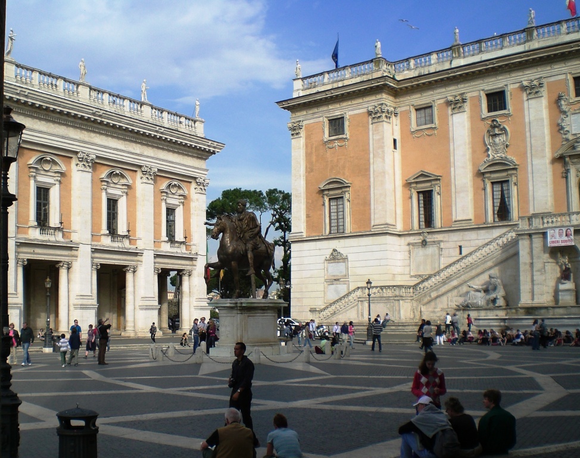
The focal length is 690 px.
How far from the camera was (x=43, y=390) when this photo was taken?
16.7 metres

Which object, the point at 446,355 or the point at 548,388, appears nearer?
the point at 548,388

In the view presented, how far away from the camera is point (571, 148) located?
131 ft

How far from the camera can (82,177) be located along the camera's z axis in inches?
1753

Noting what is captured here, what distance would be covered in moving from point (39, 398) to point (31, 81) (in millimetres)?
30754

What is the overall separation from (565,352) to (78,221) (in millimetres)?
29881

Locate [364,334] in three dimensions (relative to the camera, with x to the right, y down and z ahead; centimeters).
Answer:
(451, 643, 4194)

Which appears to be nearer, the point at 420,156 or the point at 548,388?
the point at 548,388

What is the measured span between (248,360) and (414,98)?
38.8m

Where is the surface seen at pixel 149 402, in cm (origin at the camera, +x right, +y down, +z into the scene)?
(-289, 357, 1420)

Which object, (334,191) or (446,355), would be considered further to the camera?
(334,191)

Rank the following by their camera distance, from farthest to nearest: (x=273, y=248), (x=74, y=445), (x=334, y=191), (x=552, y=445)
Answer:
1. (x=334, y=191)
2. (x=273, y=248)
3. (x=552, y=445)
4. (x=74, y=445)

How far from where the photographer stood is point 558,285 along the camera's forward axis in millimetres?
35688

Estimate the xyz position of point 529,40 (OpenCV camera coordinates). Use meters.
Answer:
(14.54, -11.43, 41.94)

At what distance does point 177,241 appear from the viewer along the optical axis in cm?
5084

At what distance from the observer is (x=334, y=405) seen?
13492mm

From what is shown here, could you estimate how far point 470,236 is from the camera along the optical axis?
43125mm

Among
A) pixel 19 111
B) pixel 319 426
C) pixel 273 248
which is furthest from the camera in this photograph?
pixel 19 111

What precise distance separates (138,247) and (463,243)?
21.9 metres

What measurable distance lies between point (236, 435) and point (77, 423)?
3.13 m

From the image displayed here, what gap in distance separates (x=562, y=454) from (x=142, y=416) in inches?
277

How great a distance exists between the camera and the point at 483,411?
12.3 m

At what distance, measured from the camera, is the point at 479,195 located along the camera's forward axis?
43438 mm
